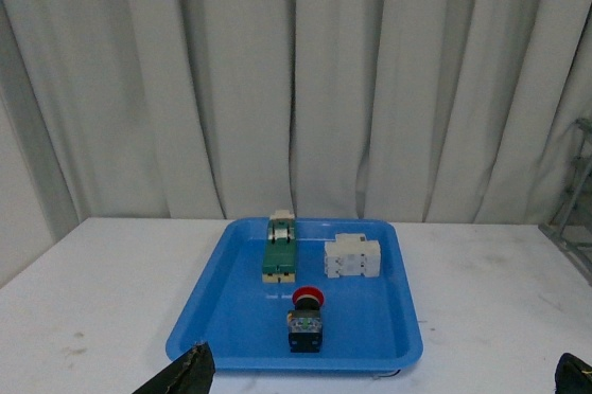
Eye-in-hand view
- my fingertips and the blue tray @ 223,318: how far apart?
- Approx. 44.9 centimeters
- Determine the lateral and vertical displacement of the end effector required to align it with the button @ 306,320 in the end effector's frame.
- 4.4 centimeters to the left; 21.7 centimeters down
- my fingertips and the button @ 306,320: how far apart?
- Approx. 36.4 centimeters
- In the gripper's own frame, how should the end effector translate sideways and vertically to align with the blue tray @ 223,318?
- 15.1 centimeters to the left; 25.3 centimeters down
